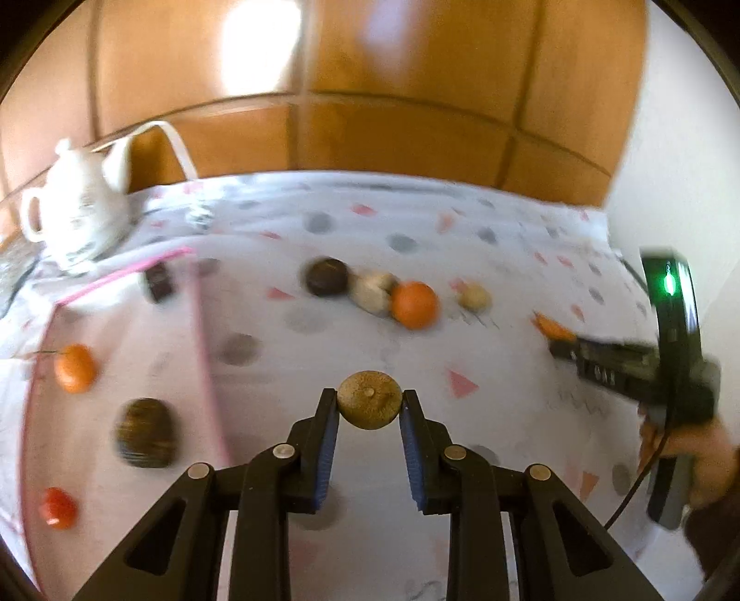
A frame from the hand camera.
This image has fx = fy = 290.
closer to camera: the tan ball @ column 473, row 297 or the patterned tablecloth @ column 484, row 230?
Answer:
Out of the tan ball @ column 473, row 297 and the patterned tablecloth @ column 484, row 230, closest to the camera is the tan ball.
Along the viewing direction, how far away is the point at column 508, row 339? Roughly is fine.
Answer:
The camera is separated from the point at column 508, row 339 by 24 centimetres.
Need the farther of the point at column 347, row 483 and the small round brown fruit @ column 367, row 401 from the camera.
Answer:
Depth comparison of the point at column 347, row 483 and the small round brown fruit @ column 367, row 401: the farther is the point at column 347, row 483.
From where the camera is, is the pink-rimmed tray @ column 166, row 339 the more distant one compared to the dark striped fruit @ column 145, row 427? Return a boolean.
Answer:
true
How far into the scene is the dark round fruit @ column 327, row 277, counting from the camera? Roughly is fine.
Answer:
The estimated depth of the dark round fruit @ column 327, row 277 from the camera is 24 centimetres.
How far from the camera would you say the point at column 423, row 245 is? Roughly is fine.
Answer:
From the viewpoint of this photo, the point at column 423, row 245 is 32 centimetres away.
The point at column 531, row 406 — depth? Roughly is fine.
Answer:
The depth of the point at column 531, row 406 is 19 centimetres.
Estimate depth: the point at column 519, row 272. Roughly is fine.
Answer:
The distance between the lens and the point at column 519, row 272 is 32 centimetres.
